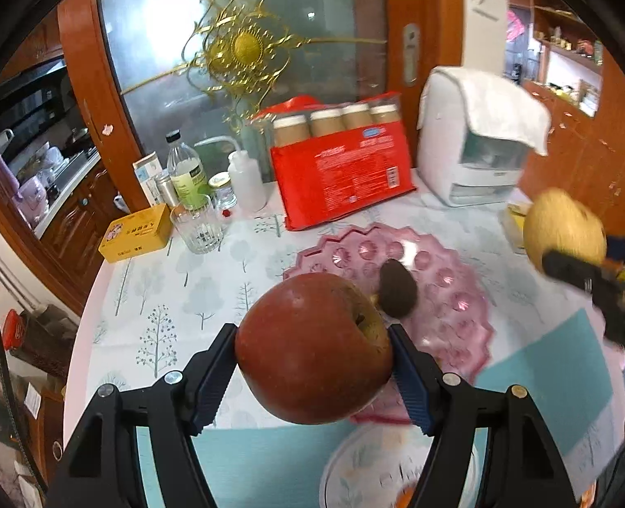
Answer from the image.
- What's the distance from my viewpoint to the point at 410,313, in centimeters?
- 31.6 cm
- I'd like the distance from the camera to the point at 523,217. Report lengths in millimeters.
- 386 mm
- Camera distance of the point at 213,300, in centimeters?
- 38.1 cm
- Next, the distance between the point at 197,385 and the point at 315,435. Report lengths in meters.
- 0.252 m
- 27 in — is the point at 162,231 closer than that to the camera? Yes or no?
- Yes
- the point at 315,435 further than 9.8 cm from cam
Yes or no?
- Yes
